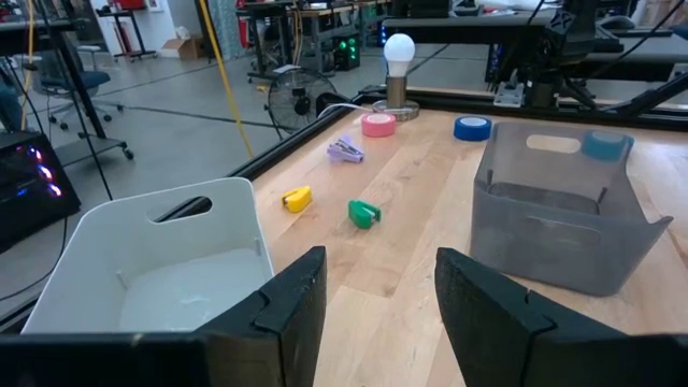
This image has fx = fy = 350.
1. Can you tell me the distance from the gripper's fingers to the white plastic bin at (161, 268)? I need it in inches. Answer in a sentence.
The white plastic bin at (161, 268) lies roughly 11.8 in from the fingertips.
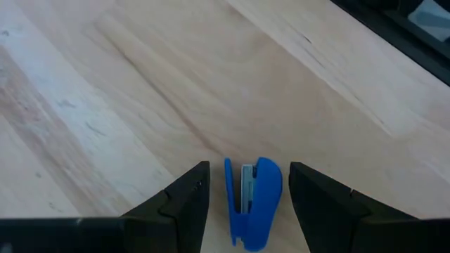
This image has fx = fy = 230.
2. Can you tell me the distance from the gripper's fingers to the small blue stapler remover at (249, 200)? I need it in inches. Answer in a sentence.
The small blue stapler remover at (249, 200) lies roughly 0.6 in from the fingertips.
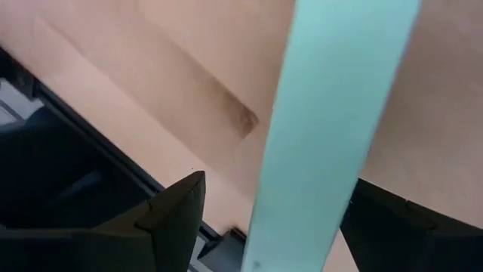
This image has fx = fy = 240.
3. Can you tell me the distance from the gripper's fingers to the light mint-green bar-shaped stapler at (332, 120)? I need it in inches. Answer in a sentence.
The light mint-green bar-shaped stapler at (332, 120) lies roughly 2.3 in from the fingertips.
